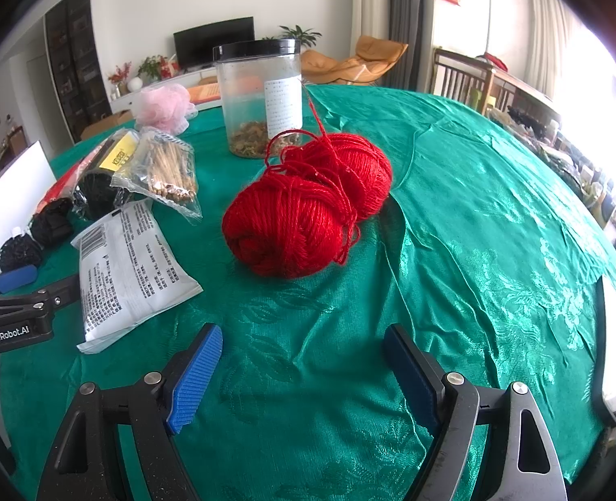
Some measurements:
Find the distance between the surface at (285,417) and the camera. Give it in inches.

About 3.4 inches.

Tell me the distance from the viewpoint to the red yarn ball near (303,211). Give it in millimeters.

About 103 millimeters.

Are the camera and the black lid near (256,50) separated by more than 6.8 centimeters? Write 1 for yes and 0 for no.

1

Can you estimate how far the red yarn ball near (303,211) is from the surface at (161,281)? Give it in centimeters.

About 8.5 centimeters.

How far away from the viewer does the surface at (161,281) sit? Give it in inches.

About 4.7 inches.

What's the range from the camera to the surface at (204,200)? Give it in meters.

About 0.184 meters.

